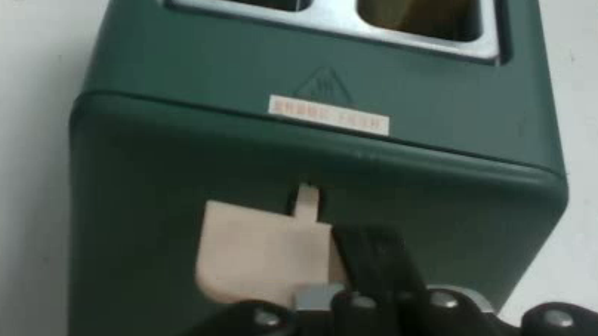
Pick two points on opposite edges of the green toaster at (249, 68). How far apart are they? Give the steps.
Physical size: about 12.4 cm
Endpoints: (89, 68), (546, 68)
Size in pixels = 546 - 89 = 457 px
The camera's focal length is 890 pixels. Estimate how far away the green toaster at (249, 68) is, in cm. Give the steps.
Depth = focal length * physical size / size in pixels = 890 * 12.4 / 457 = 24.1 cm
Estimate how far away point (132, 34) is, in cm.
23.6
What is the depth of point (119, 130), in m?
0.222
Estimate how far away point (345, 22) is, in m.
0.246
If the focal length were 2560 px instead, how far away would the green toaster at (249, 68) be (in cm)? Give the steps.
Depth = focal length * physical size / size in pixels = 2560 * 12.4 / 457 = 69.5 cm
